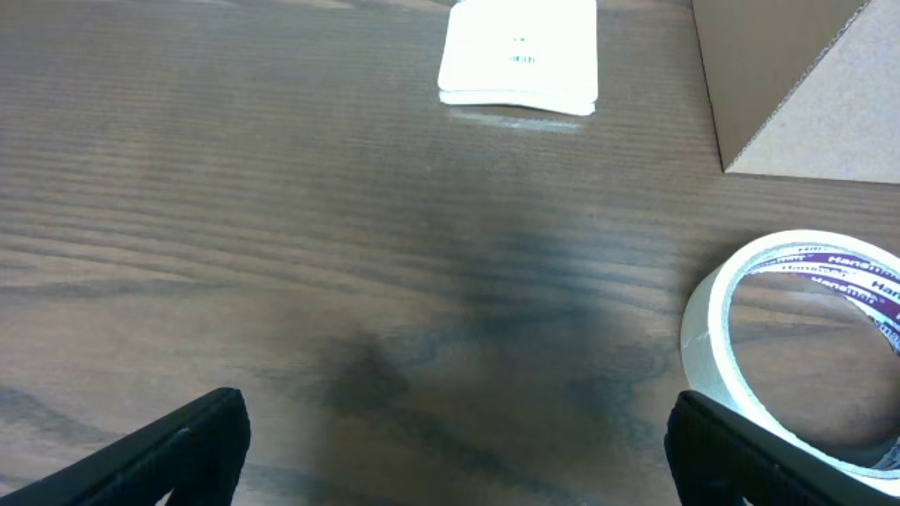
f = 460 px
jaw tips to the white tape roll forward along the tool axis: 3 in
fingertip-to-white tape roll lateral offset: right 6 in
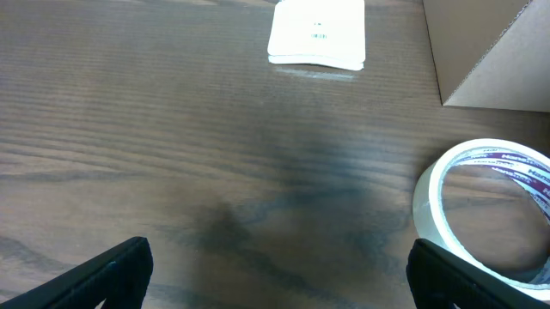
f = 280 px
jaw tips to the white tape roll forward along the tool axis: 3 in
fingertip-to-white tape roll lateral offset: right 6 in
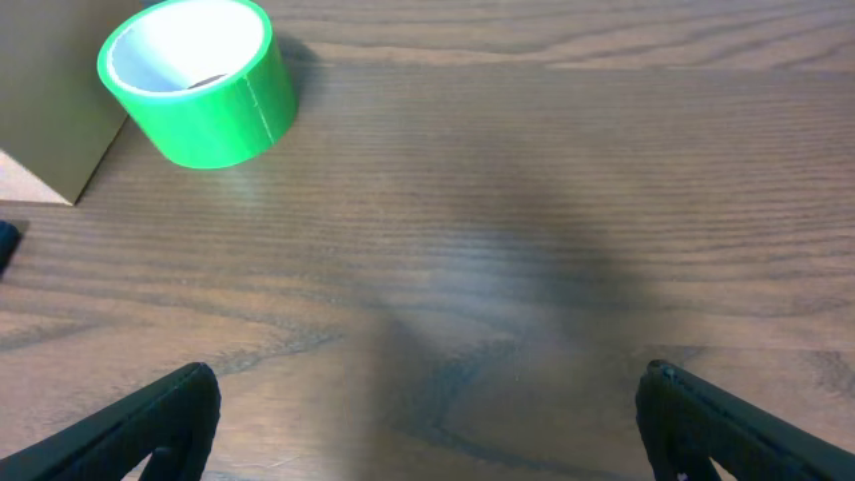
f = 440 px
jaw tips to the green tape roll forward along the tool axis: 8 in
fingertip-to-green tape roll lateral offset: left 6 in
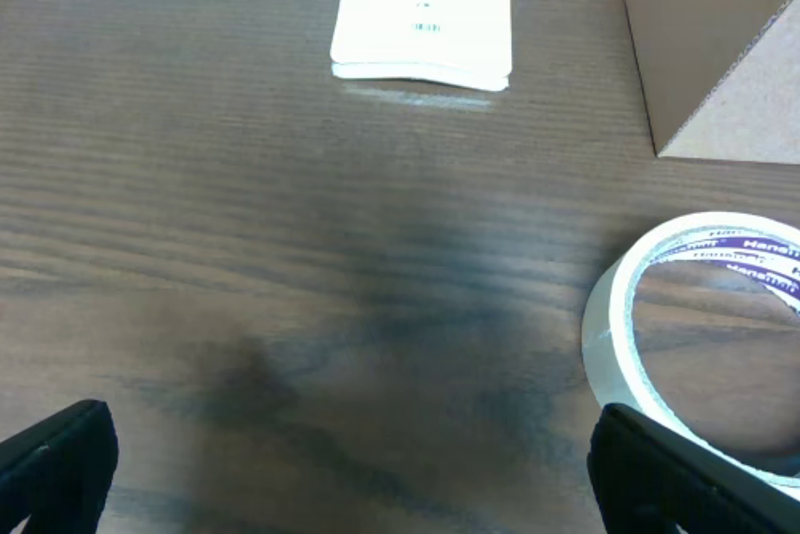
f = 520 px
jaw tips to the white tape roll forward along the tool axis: 3 in
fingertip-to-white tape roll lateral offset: right 5 in
